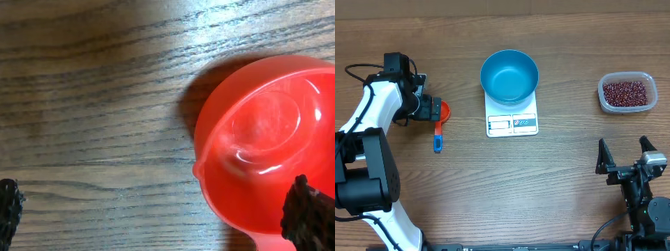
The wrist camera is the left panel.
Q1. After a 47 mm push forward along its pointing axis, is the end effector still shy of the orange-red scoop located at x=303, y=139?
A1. No.

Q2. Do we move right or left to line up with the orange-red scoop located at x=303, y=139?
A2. Right.

